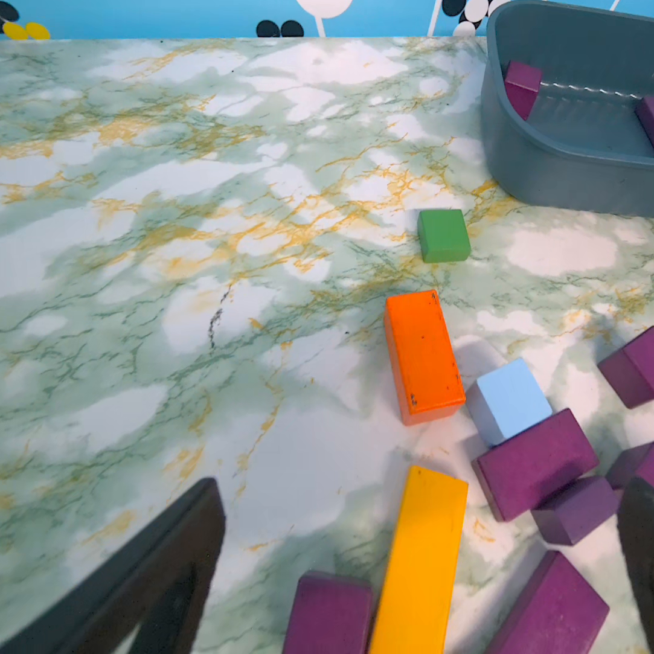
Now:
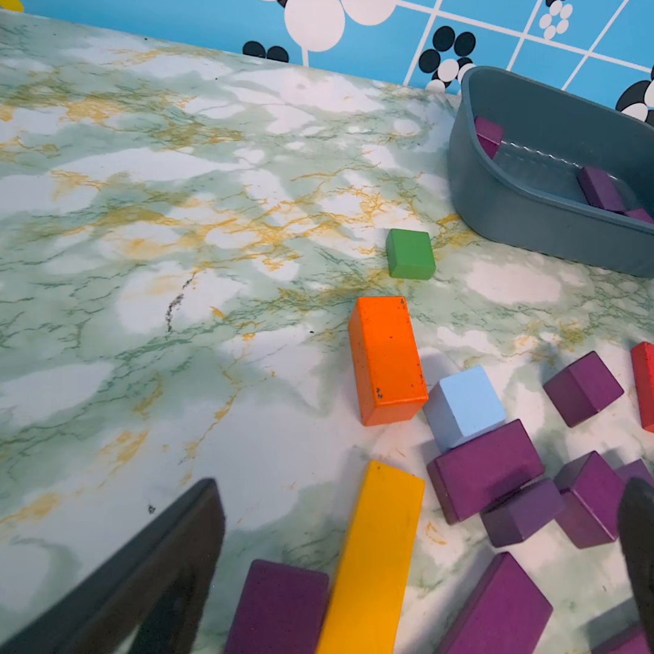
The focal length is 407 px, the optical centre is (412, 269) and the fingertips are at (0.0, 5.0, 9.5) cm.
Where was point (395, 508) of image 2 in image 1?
[438, 512]
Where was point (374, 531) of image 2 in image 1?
[417, 535]
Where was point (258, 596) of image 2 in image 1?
[306, 605]
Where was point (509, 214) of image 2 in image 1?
[550, 177]
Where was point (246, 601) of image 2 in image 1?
[297, 609]
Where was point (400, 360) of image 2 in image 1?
[433, 361]
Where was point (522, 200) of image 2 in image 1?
[562, 161]
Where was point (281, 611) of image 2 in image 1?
[328, 618]
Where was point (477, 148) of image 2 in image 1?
[506, 108]
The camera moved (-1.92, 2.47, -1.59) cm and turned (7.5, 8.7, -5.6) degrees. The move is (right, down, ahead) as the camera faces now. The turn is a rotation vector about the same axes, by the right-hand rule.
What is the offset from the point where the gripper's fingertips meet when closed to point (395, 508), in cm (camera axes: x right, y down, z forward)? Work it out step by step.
In image 1: (438, 512)
Lens distortion: small
Without the rotation = (438, 512) rotated by (-7.5, -8.7, 5.6) degrees = (346, 591)
Shift in y = 591 − 508 = 83 px
Pixels from centre = 591 − 269 = 322 px
Depth = (focal length × move down − pixels from centre × move ahead) ÷ shift = (407 × 2.47 − 322 × (-1.59)) ÷ 83 = (1005.29 − (-511.98)) ÷ 83 = 1517.27 ÷ 83 = 18.3 cm
Right of the camera ≈ -0.8 cm
Down from the camera ≈ 10.1 cm
Offset = (right, down, depth) − fingertips = (-0.8, 10.1, 18.3) − (0.0, 5.0, 9.5) = (-0.8, 5.1, 8.8) cm
Between the fingers? no
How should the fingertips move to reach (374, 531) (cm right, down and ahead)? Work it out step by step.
In image 1: (417, 535)
Lens distortion: small
Without the rotation = (417, 535) rotated by (-7.5, -8.7, 5.6) degrees = (320, 620)
Shift in y = 620 − 531 = 89 px
Pixels from centre = 620 − 269 = 351 px
Depth = (focal length × move down − pixels from centre × move ahead) ÷ shift = (407 × 2.47 − 351 × (-1.59)) ÷ 89 = (1005.29 − (-558.09)) ÷ 89 = 1563.38 ÷ 89 = 17.6 cm
Right of the camera ≈ -1.7 cm
Down from the camera ≈ 10.7 cm
Offset = (right, down, depth) − fingertips = (-1.7, 10.7, 17.6) − (0.0, 5.0, 9.5) = (-1.7, 5.7, 8.1) cm
Between the fingers? no
